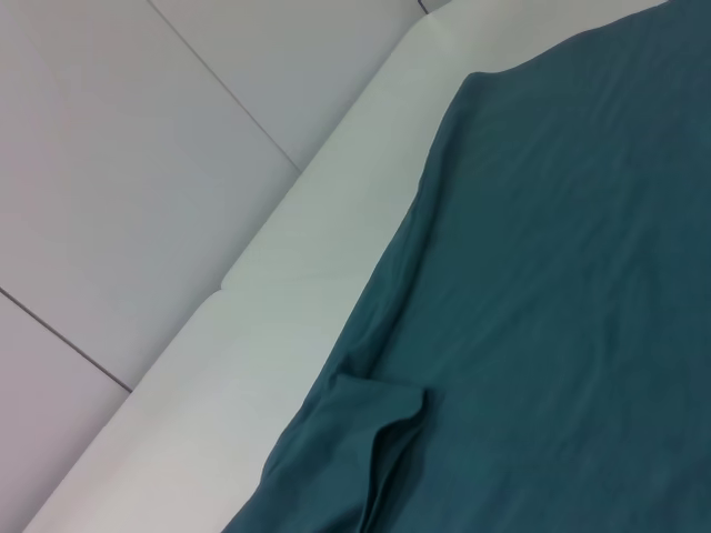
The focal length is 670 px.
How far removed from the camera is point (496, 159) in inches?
23.08

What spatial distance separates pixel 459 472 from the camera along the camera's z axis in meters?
0.36

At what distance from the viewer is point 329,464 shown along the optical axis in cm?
43.2

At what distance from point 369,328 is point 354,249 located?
160mm

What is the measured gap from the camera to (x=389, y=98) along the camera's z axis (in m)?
0.93

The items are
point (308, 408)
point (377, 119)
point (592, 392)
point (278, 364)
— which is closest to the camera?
point (592, 392)

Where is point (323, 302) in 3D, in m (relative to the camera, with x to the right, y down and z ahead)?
(-0.035, 0.030, 0.618)

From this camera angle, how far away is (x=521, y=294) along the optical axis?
1.427 feet

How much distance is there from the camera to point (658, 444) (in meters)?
0.30

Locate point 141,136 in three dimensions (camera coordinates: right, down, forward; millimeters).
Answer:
(-265, -161, 815)

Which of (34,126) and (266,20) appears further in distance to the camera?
(266,20)

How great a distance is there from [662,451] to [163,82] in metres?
0.73

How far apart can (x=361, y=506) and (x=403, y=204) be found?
339mm

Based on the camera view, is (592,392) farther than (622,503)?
Yes

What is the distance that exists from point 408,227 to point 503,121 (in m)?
0.14

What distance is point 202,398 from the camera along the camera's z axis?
25.35 inches

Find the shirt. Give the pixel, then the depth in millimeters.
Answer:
(556, 277), 426 millimeters

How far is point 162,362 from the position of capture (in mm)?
779
